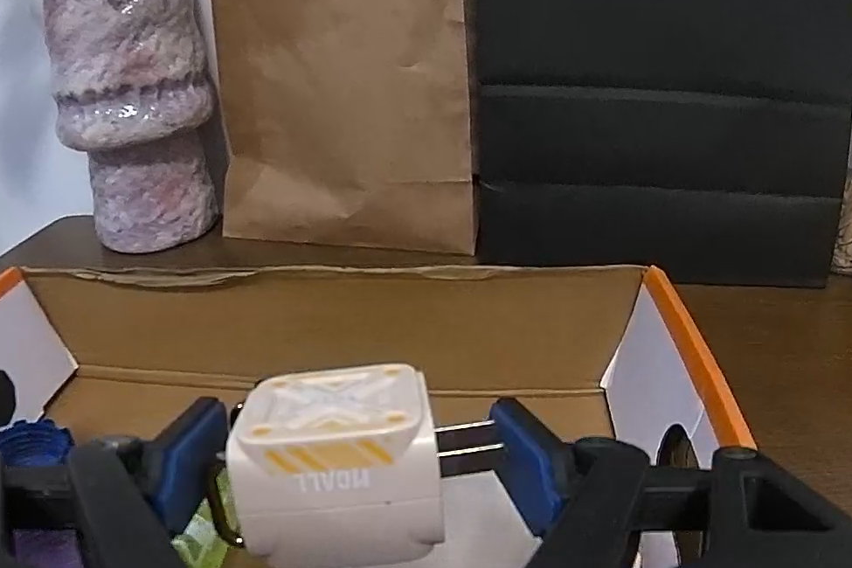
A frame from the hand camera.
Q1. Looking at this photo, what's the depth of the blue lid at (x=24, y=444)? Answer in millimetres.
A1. ~267 millimeters

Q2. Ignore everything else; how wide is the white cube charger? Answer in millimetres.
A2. ~38 millimeters

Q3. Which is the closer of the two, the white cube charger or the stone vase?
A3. The white cube charger

